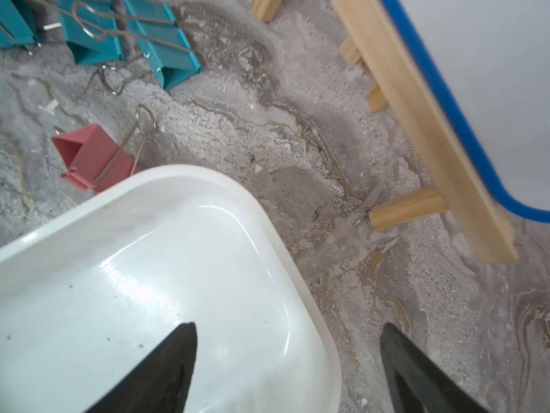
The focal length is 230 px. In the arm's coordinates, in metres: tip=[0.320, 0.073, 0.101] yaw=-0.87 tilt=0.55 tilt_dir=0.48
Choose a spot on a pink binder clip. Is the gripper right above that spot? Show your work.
Pink binder clip: at (98, 165)
Where the gripper would land: (274, 279)
Error right in the image ≈ -0.106 m
Error up in the image ≈ 0.073 m
Image right, in the arm's axes = (cos(yaw), sin(yaw)) = (cos(-0.87), sin(-0.87)) = (0.645, -0.764)
Image up, in the arm's axes = (-sin(yaw), cos(yaw)) = (0.764, 0.645)
Move = error right × image right + error up × image up = -0.106 × (0.645, -0.764) + 0.073 × (0.764, 0.645) = (-0.013, 0.128) m
Goal = tip + move = (0.320, 0.073) + (-0.013, 0.128) = (0.307, 0.201) m
Distance to move = √((-0.013)² + 0.128²) = 0.129 m
Lined up (within 0.02 m)? 0.129 ≥ 0.02, so no
